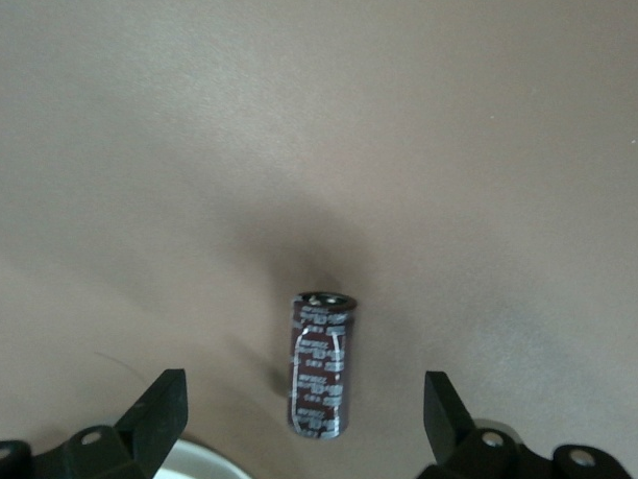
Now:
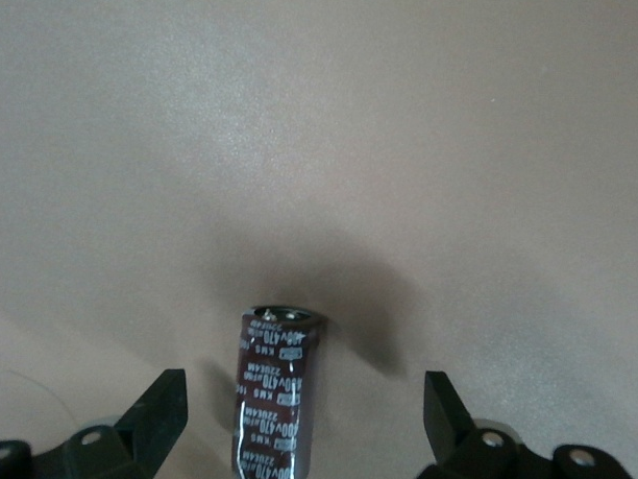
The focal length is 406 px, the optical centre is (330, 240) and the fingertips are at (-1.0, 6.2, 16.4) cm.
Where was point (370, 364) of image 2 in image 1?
[393, 335]
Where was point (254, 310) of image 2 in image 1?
[302, 296]
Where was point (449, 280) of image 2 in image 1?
[457, 266]
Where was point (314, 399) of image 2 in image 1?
[351, 365]
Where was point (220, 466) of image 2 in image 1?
[272, 420]
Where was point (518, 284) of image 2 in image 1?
[513, 268]
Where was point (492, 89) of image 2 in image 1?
[489, 105]
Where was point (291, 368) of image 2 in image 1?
[336, 342]
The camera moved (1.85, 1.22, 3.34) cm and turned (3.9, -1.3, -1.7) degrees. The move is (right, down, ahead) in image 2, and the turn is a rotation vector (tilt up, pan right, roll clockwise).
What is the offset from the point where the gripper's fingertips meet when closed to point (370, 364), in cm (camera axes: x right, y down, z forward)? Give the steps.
Same point in image 1: (393, 335)
Lens distortion: small
Corrected for the turn = (393, 335) rotated by (-3.9, 1.3, 1.7) degrees = (400, 367)
Parallax in x = 400 − 370 = 30 px
Pixels from centre = 400 − 330 = 70 px
Depth = (focal length × move right − pixels from centre × move ahead) / parallax = (406 × 1.85 − 70 × 3.34) / 30 = (751.1 − 233.8) / 30 = 517.3 / 30 = 17.2 cm
Right of the camera = (x − centre x) × depth / focal length = (370 − 330) × 17.2 / 406 = 1.7 cm
Down from the camera = (y − centre y) × depth / focal length = (364 − 240) × 17.2 / 406 = 5.3 cm
From the fingertips = (right, down, depth) − fingertips = (1.7, 5.3, 17.2) − (-1.0, 6.2, 16.4) = (2.7, -0.9, 0.8) cm
Between the fingers? maybe
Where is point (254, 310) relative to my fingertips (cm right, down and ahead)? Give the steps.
Same point in image 1: (302, 296)
Lens distortion: small
Corrected for the turn = (302, 296) rotated by (-3.9, 1.3, 1.7) degrees = (309, 324)
Parallax in x = 309 − 254 = 55 px
Pixels from centre = 309 − 330 = -21 px
Depth = (focal length × move right − pixels from centre × move ahead) / parallax = (406 × 1.85 − (-21) × 3.34) / 55 = (751.1 − (-70.14)) / 55 = 821.24 / 55 = 14.9 cm
Right of the camera = (x − centre x) × depth / focal length = (254 − 330) × 14.9 / 406 = -2.8 cm
Down from the camera = (y − centre y) × depth / focal length = (310 − 240) × 14.9 / 406 = 2.6 cm
From the fingertips = (right, down, depth) − fingertips = (-2.8, 2.6, 14.9) − (-1.0, 6.2, 16.4) = (-1.8, -3.6, -1.5) cm
Between the fingers? no
